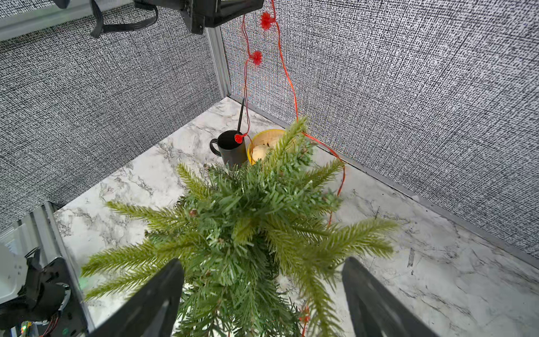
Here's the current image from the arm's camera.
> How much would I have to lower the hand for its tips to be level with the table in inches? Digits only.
15.3
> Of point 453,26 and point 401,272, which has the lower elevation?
point 401,272
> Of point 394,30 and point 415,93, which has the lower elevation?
point 415,93
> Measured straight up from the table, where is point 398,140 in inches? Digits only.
5.5
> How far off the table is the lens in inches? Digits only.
19.4
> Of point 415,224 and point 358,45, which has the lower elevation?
point 415,224
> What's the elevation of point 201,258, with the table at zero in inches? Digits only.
12.3
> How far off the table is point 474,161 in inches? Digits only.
6.4
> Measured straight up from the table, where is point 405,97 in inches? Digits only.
9.4
